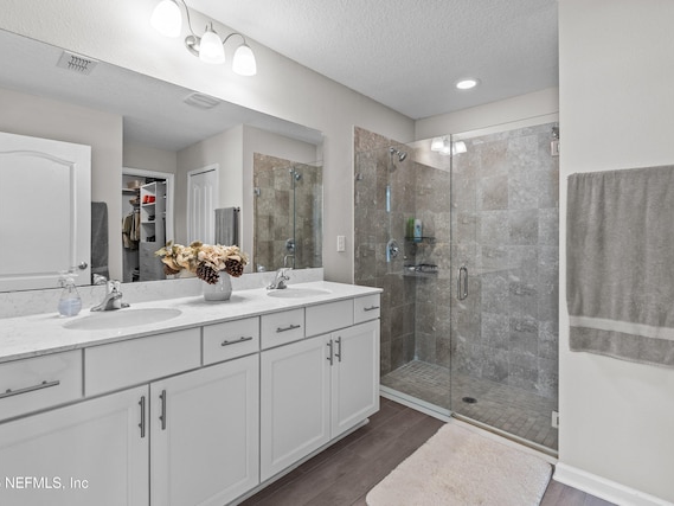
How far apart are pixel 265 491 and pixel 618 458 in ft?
5.53

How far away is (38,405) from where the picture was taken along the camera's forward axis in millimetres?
1041

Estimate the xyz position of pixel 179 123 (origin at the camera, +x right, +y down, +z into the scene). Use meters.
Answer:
(-0.85, -0.70, 1.91)

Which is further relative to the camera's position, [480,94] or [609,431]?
[480,94]

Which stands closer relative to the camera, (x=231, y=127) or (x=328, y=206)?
(x=231, y=127)

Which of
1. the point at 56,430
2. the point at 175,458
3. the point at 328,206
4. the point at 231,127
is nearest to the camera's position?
the point at 56,430

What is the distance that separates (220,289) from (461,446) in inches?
65.6

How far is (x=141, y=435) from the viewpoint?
124cm

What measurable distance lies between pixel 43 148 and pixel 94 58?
1.53 ft

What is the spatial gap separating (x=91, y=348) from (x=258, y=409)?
29.5 inches

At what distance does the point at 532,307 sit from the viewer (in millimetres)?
2574

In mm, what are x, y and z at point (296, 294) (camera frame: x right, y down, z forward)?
(-261, 269, 2297)

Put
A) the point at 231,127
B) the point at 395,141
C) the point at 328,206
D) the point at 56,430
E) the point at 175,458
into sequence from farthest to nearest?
the point at 395,141 > the point at 328,206 > the point at 231,127 > the point at 175,458 > the point at 56,430

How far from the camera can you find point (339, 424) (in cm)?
201

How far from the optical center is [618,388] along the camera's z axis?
1664 mm

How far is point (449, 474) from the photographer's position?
1.83m

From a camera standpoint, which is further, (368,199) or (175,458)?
(368,199)

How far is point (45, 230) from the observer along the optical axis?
4.87 ft

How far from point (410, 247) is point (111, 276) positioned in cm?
232

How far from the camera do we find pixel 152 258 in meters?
1.81

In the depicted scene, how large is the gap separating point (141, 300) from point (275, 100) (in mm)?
1466

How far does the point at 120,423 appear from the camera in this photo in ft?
3.92

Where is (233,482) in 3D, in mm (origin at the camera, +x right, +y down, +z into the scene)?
(-439, 981, 1508)
